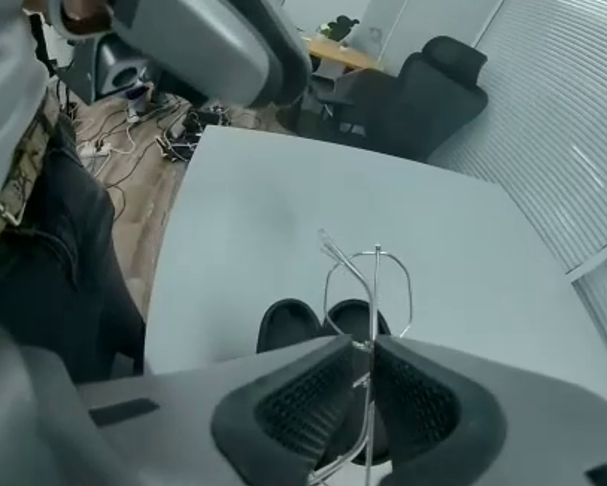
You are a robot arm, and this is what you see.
Q: Give the depth of the point at <546, 175> relative to the camera.
A: Around 45.5 centimeters
Q: Work out which of the point at <419, 149> and the point at <219, 322> is closer to the camera.
A: The point at <219, 322>
Q: What's the camera's distance to the point at <321, 54>?
A: Around 112.9 centimeters
Q: the camera and the point at <219, 151> more than 70 centimeters apart? Write 1 for yes and 0 for no.
A: 0
Q: 20 centimeters — is the point at <400, 295> closer than that to the camera? Write 1 for yes and 0 for no.
A: 0
Q: Say the depth of the point at <452, 137>.
A: Around 86.7 centimeters
